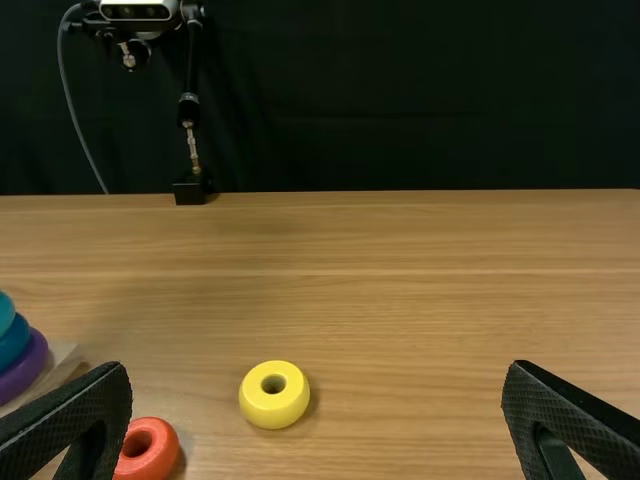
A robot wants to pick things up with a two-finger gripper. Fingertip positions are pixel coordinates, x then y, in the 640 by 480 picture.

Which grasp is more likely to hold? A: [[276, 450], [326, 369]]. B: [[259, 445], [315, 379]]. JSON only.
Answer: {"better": "B", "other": "slips"}

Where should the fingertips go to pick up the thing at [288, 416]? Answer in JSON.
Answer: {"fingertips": [[224, 411], [324, 393]]}

